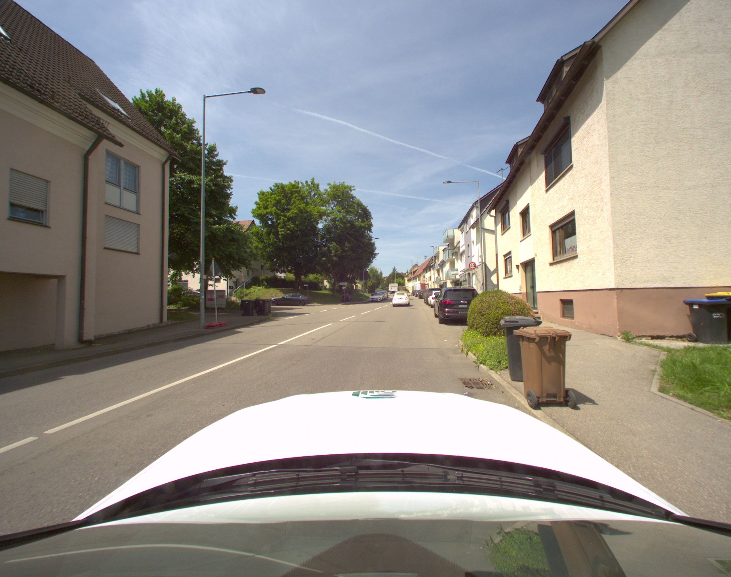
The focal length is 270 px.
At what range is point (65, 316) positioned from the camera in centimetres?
974

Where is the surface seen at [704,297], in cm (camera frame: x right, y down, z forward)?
(717, 23, 587)

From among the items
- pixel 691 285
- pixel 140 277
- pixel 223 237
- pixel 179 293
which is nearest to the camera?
pixel 691 285

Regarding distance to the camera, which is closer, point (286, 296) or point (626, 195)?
point (626, 195)

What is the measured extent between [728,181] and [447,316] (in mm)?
8382

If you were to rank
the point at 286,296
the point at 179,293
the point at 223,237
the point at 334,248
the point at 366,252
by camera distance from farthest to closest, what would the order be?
the point at 366,252 → the point at 334,248 → the point at 286,296 → the point at 179,293 → the point at 223,237

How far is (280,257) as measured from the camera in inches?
1486

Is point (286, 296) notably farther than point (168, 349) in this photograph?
Yes

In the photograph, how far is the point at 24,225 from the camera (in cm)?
746

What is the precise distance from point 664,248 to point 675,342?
227 cm

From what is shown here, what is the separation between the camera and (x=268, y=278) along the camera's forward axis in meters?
41.1

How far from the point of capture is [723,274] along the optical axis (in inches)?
246

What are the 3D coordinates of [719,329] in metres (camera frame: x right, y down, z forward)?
(7.24, 0.88, 5.68)

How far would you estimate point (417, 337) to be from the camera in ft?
29.6

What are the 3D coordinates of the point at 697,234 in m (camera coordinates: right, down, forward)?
(7.59, -1.20, 6.35)

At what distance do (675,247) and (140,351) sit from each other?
1359 cm

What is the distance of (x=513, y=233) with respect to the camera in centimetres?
1489

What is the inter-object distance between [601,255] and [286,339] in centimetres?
925

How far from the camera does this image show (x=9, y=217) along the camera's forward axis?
7.17 metres

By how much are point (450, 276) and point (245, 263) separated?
87.0 ft

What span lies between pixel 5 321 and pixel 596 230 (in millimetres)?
17180

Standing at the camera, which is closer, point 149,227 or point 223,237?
point 149,227

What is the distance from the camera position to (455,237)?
37288mm
